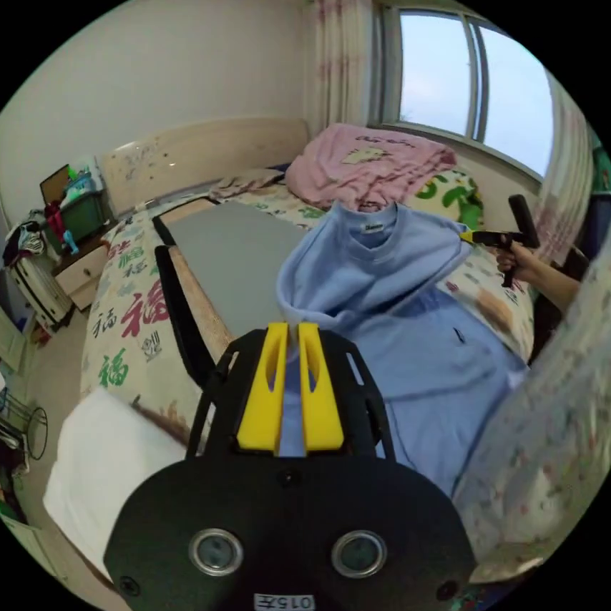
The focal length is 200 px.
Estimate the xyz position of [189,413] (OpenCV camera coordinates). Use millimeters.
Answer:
(-204, 191, 287)

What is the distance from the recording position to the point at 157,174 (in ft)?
3.814

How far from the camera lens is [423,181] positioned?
806mm

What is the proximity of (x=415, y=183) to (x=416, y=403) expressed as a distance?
0.990 metres

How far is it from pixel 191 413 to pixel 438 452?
1.450 feet

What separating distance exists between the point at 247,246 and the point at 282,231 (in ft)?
0.554

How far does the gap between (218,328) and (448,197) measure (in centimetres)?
106.4

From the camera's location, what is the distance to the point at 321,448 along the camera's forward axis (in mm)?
57

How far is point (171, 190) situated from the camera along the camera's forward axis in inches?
51.98

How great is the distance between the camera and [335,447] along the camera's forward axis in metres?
0.057

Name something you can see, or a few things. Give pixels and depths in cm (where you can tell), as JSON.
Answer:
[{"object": "light blue long sleeve shirt", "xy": [384, 284]}, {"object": "grey board", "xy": [230, 256], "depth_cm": 64.6}]

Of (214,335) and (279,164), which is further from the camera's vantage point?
(279,164)

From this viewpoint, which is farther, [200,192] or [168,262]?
[200,192]

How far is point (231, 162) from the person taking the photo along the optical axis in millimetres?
1514

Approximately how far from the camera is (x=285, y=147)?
1723 millimetres

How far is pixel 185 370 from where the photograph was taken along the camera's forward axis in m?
0.339

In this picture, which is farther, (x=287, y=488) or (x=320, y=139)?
(x=320, y=139)

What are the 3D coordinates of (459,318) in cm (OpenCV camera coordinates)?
(43.1, 2.8, 46.8)
